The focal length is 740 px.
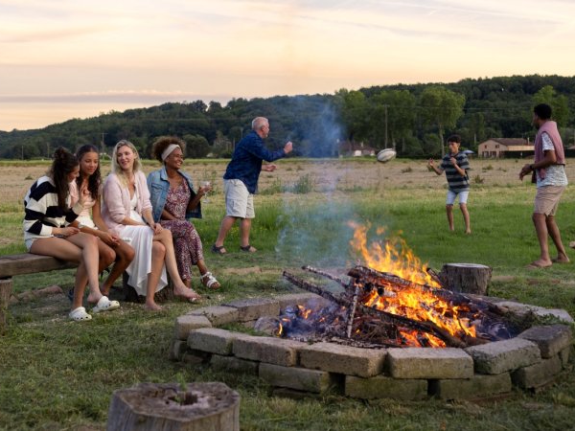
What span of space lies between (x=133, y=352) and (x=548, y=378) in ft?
10.1

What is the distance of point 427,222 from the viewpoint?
47.7 ft

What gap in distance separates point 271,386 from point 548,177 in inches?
242

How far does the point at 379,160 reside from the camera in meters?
8.43

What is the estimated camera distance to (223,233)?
424 inches

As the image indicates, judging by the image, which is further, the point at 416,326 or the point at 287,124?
the point at 287,124

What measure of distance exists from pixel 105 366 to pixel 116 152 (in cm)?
304

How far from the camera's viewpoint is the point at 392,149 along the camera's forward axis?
8.89 metres

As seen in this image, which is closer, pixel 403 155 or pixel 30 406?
pixel 30 406

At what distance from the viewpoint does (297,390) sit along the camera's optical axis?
483 cm

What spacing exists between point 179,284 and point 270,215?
6.26m

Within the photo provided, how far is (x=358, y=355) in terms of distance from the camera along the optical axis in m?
4.70

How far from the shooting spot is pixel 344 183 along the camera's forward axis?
1475 centimetres

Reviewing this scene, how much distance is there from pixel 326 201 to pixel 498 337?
414 inches

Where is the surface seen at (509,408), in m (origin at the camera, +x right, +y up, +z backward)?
(1.40, -1.22, -4.66)

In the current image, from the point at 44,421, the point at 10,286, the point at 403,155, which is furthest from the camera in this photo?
the point at 403,155

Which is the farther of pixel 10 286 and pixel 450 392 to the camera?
pixel 10 286

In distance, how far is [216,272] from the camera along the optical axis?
9.29m

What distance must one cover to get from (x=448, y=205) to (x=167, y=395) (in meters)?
10.5

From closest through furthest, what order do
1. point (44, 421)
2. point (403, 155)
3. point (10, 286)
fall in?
point (44, 421), point (10, 286), point (403, 155)

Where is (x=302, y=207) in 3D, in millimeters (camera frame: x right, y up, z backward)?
(343, 188, -17029)

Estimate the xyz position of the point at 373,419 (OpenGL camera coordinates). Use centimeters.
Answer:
(51, -121, -437)

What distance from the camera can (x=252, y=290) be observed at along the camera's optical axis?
8285 millimetres
